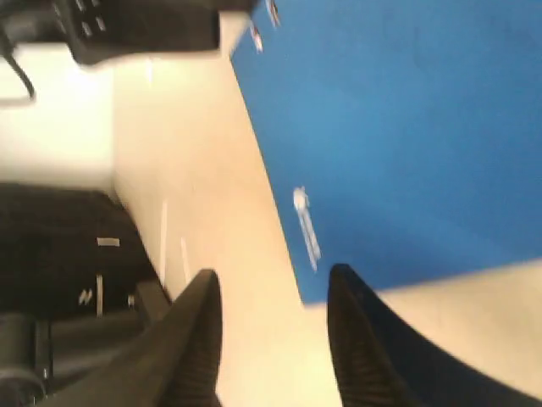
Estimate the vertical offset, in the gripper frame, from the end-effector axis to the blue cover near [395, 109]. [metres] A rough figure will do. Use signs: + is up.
0.05
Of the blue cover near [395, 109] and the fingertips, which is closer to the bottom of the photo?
the fingertips
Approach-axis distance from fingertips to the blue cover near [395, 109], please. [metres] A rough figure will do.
0.04
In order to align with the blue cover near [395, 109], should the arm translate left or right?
right
